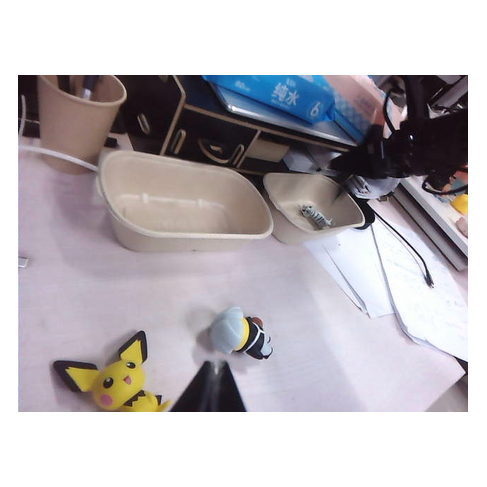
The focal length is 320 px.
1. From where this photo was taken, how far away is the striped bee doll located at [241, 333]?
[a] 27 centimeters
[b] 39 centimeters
a
